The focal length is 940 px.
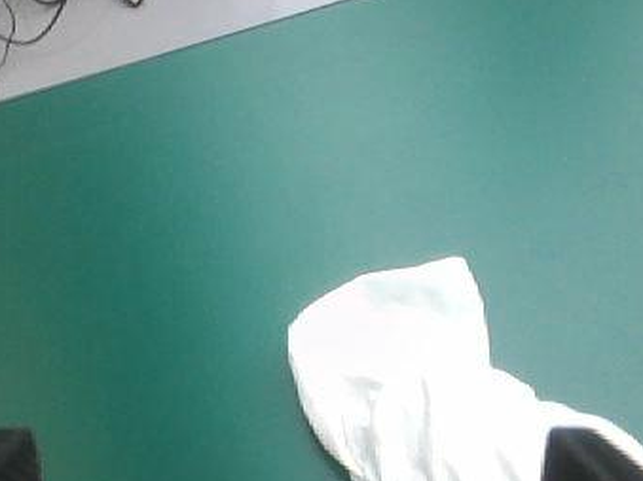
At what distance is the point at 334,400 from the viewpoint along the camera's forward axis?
47.5 centimetres

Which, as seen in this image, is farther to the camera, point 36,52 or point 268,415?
point 36,52

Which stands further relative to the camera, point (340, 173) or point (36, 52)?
point (36, 52)

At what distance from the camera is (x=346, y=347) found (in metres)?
0.491

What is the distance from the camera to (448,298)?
19.61 inches

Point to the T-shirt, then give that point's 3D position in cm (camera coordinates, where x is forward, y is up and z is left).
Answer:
[418, 409], at (46.6, -8.4, -4.8)

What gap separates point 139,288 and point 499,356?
20.5 centimetres

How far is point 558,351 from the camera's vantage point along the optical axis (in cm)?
47.8

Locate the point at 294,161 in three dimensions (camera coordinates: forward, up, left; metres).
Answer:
(0.568, 0.048, 0.016)

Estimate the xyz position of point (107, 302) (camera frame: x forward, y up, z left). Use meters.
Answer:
(0.533, -0.035, 0.123)

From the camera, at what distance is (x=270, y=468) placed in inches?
18.33

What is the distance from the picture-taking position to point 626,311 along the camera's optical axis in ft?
1.591

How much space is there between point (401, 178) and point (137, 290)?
0.545ft

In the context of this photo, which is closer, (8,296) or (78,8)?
(8,296)

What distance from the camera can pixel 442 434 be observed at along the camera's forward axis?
0.450 meters

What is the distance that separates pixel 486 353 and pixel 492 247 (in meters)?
0.064

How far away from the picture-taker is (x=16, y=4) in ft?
6.243

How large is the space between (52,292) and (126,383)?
3.15 inches
